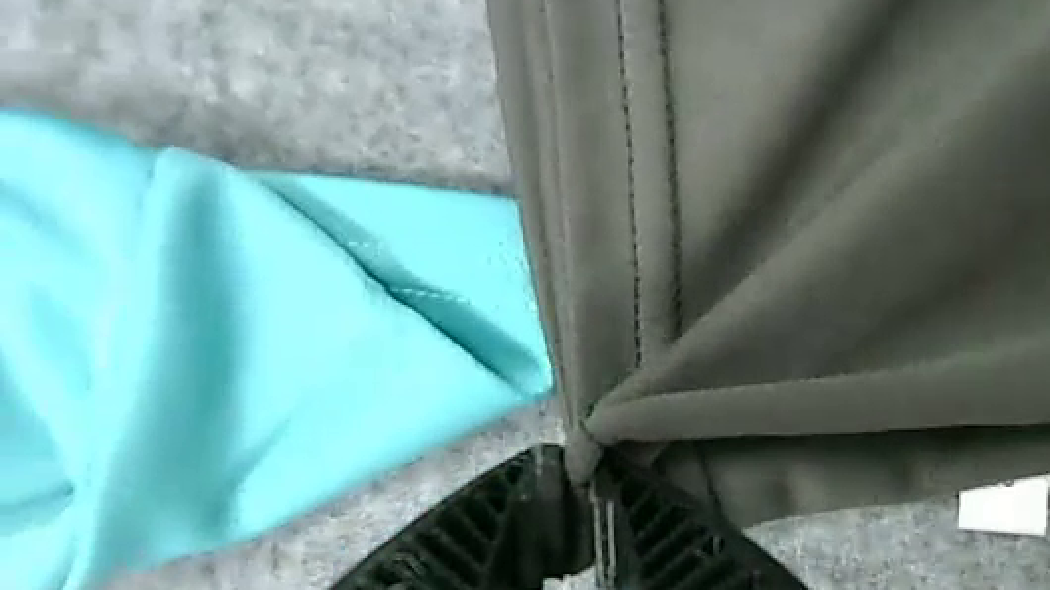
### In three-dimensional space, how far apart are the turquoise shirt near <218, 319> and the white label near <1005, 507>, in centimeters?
Around 12.6 cm.

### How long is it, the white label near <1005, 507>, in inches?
Around 0.6 in.

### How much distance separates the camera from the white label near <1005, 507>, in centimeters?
Around 14.5 cm.

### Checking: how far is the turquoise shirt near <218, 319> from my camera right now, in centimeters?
Around 13.5 cm.

